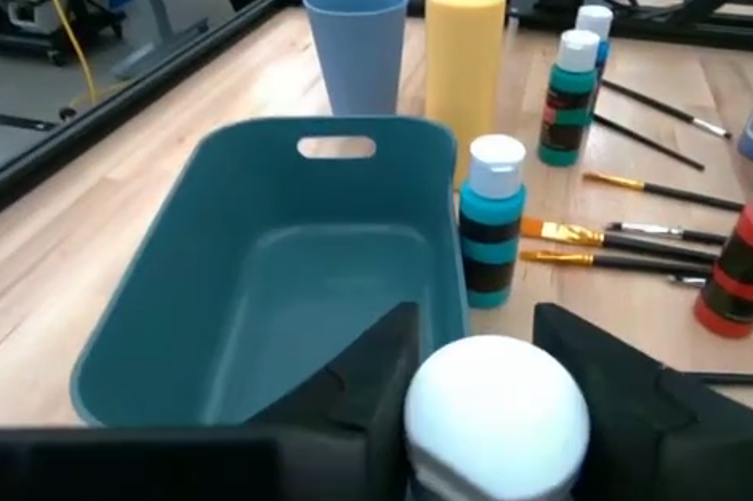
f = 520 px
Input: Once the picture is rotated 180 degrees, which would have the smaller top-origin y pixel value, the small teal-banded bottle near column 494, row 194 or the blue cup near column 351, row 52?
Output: the small teal-banded bottle
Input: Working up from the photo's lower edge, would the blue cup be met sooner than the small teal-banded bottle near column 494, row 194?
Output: no
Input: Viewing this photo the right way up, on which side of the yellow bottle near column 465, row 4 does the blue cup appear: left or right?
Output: left
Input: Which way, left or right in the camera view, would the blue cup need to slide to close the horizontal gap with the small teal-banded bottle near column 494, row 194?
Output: right
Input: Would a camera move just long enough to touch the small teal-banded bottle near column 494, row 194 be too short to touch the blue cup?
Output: yes
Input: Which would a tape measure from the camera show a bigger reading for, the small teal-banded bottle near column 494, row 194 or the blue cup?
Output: the blue cup
